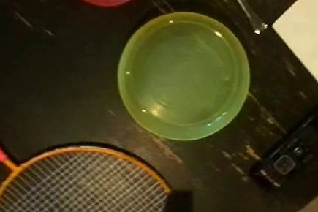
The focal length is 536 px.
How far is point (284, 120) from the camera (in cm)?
81.9
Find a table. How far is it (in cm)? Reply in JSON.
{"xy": [61, 98], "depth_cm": 77.3}
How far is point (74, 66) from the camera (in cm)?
75.9
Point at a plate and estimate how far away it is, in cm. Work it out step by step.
Position in the image: (183, 76)
Edges: (117, 76), (250, 76)
Size in the image = 250 - 117 = 133 px
True size ≈ 19.0 cm
Distance from the camera = focal length * true size / size in the image = 536 * 19.0 / 133 = 76.6 cm
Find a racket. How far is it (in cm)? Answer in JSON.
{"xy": [78, 210], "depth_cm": 83.8}
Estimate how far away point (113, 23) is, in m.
0.74
